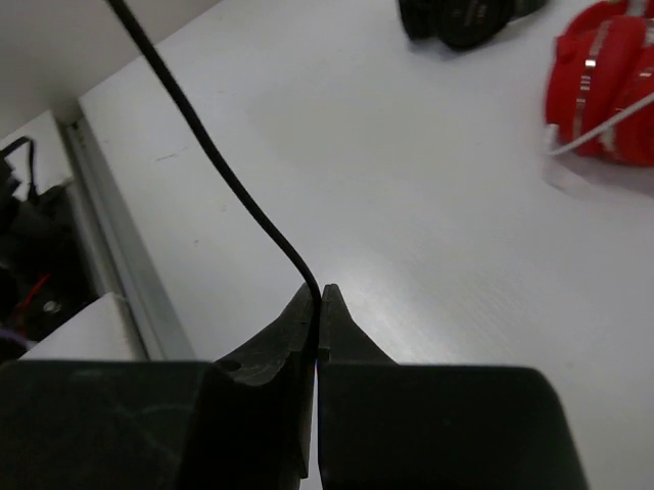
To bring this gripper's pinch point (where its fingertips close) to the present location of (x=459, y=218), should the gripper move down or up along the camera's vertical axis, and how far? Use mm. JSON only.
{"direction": "up", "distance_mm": 37}

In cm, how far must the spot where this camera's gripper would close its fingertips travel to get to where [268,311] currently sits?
17.1

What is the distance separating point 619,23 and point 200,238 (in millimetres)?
358

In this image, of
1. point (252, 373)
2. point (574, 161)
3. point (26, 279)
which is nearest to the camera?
point (252, 373)

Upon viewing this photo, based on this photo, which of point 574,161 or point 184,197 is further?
point 184,197

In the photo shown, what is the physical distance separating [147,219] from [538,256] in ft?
1.18

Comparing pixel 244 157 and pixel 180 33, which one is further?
pixel 180 33

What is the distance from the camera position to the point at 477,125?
0.35m

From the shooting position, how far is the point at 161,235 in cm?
39.0

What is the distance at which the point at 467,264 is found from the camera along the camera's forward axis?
0.28 metres

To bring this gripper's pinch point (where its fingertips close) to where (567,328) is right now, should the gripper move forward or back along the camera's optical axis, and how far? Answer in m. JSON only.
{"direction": "forward", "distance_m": 0.094}

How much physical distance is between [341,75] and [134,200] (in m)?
0.26

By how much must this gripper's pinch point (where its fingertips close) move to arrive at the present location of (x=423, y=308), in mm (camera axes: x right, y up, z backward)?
(66, -27, -127)

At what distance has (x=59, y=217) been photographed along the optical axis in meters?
0.44

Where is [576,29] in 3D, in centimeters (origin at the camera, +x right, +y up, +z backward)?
(20.0, 17.7, -32.9)

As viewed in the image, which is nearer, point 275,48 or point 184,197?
point 184,197

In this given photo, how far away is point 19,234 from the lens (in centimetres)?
36.7

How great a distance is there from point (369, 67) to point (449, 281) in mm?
266

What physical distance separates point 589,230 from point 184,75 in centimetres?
50.9

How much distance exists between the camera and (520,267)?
271mm

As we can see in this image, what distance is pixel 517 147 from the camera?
12.68 inches

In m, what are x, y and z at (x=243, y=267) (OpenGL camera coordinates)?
(-0.078, -0.022, -0.340)

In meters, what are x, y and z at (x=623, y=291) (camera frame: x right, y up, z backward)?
(0.177, -0.030, -0.245)

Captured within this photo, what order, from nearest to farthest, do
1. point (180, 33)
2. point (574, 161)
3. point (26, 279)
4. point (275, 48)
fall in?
point (574, 161) < point (26, 279) < point (275, 48) < point (180, 33)

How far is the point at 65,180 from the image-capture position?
0.47 meters

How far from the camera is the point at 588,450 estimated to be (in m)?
0.21

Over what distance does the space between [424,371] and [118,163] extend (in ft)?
1.74
